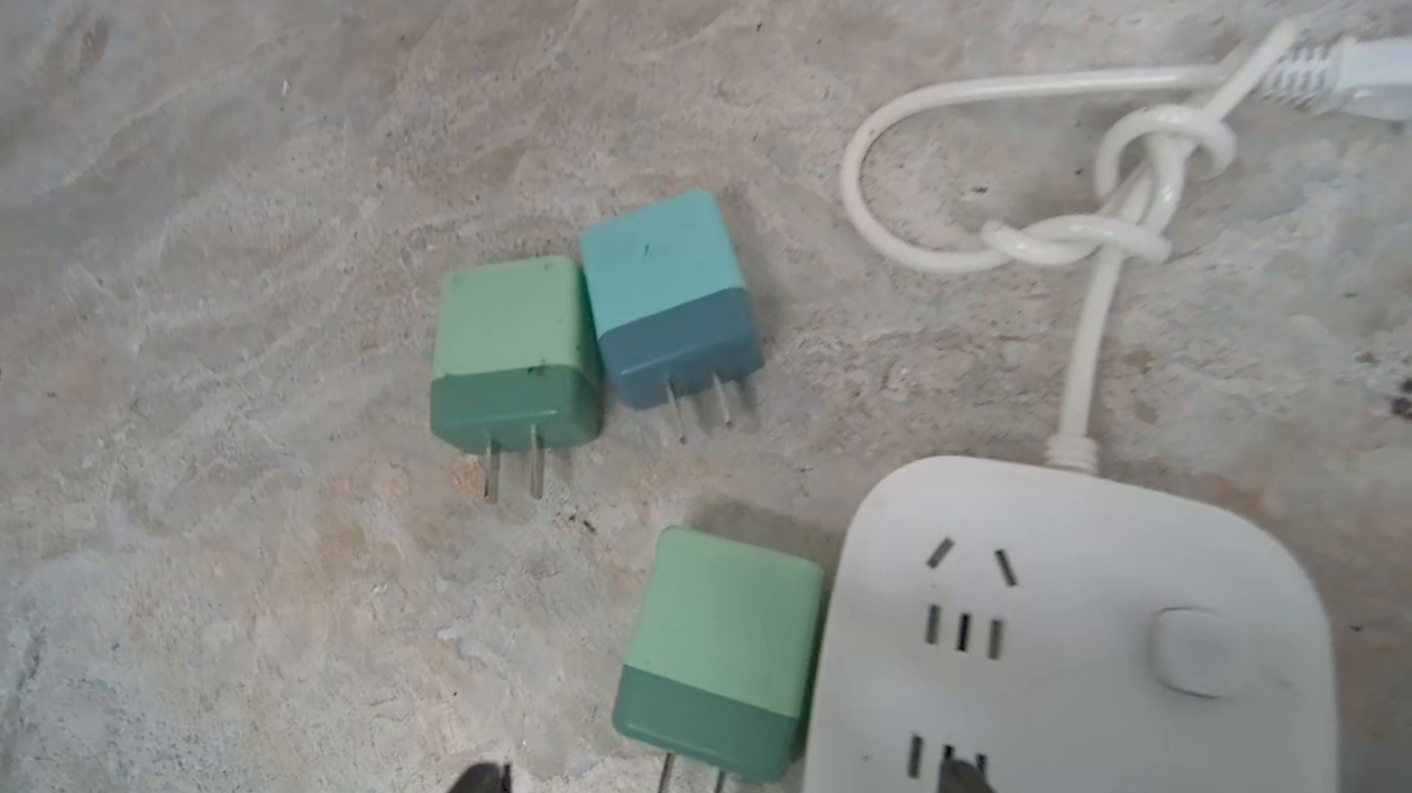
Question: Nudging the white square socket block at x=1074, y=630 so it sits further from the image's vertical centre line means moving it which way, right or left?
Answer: Right.

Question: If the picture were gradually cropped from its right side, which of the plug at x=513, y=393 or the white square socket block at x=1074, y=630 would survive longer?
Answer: The plug.

